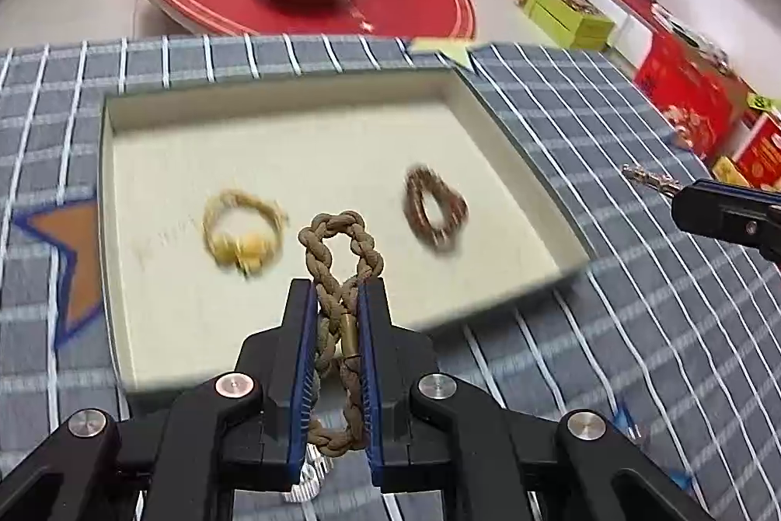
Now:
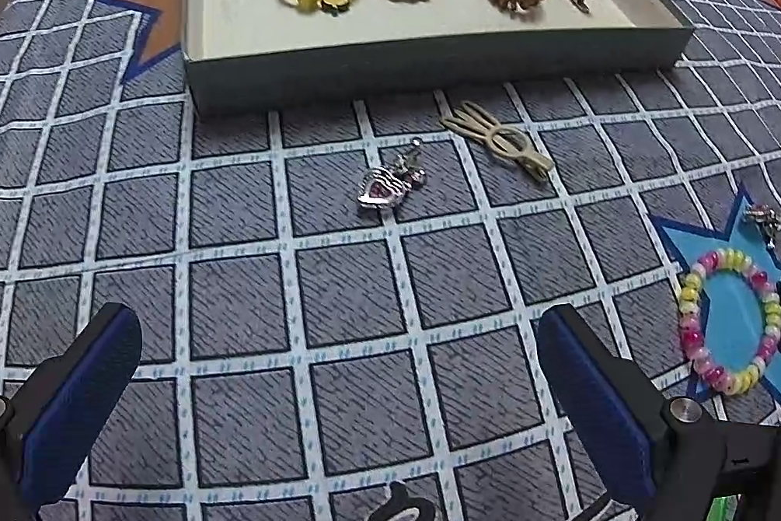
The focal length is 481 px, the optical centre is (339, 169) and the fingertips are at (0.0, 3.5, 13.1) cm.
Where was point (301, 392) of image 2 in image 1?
out of view
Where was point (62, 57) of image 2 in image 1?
out of view
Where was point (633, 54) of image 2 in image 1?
[535, 291]
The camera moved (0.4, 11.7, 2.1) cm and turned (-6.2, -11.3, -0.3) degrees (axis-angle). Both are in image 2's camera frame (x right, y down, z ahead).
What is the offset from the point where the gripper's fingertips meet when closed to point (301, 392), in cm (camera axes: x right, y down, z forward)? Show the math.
Match in image 1: out of view, so can't triangulate
Estimated depth ≈ 14.3 cm
Right of the camera ≈ -1.2 cm
Down from the camera ≈ 7.2 cm
From the fingertips = (right, down, depth) - fingertips = (-1.2, 7.2, 14.3) - (0.0, 3.5, 13.1) = (-1.2, 3.7, 1.2) cm
If I closed now, would that point be between the fingertips? no
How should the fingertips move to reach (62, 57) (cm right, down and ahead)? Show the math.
Match in image 1: out of view, so can't triangulate
Estimated depth ≈ 24.5 cm
Right of the camera ≈ -16.4 cm
Down from the camera ≈ -6.7 cm
From the fingertips = (right, down, depth) - fingertips = (-16.4, -6.7, 24.5) - (0.0, 3.5, 13.1) = (-16.4, -10.2, 11.4) cm
If I closed now, would that point be between the fingertips? no
